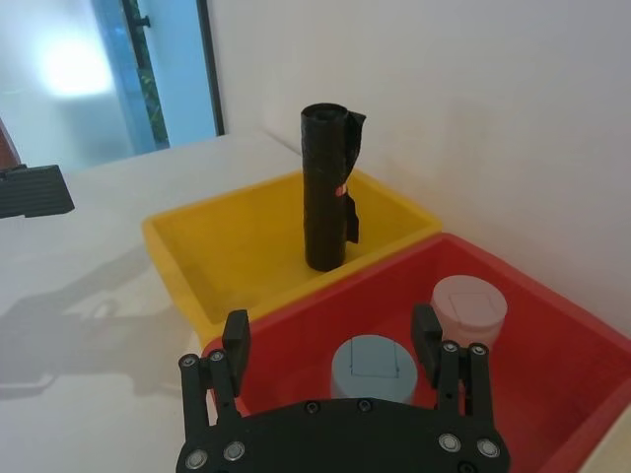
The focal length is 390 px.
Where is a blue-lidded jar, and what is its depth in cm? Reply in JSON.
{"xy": [369, 366], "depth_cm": 22.1}
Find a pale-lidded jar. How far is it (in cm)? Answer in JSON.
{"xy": [468, 306], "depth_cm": 25.7}
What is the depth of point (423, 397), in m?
0.29
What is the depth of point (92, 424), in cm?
28.0
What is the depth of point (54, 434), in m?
0.28
